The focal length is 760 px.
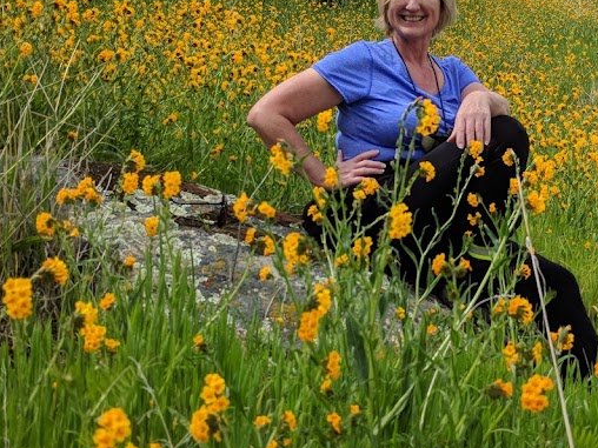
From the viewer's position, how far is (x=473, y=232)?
268 centimetres

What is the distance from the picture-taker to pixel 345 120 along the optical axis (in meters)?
3.07

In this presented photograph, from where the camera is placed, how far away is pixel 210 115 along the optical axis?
386cm

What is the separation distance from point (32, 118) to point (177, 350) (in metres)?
1.51

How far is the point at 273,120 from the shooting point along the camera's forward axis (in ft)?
9.43

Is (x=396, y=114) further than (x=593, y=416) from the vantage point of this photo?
Yes

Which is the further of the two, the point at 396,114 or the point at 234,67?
the point at 234,67

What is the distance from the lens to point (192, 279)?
6.45 ft

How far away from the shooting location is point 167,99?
3.98 meters

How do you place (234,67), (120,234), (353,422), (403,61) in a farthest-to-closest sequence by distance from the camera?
(234,67) > (403,61) > (120,234) > (353,422)

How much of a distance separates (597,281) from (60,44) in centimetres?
261

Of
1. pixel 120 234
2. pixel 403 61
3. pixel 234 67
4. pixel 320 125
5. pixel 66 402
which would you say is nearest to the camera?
pixel 66 402

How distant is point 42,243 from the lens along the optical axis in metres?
2.46

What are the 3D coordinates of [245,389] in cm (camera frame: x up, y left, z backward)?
(-33, 10, -156)

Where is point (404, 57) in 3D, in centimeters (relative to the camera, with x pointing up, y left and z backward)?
(70, -44, -315)

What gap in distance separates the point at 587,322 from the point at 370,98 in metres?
1.18

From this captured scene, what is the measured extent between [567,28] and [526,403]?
1131cm

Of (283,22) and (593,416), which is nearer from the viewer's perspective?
(593,416)

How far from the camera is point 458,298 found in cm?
149

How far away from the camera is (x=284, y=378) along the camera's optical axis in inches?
61.9

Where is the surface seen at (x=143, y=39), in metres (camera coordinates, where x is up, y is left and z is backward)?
(0.98, 0.81, -4.11)

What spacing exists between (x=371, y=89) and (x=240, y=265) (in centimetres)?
88

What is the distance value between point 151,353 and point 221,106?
103 inches
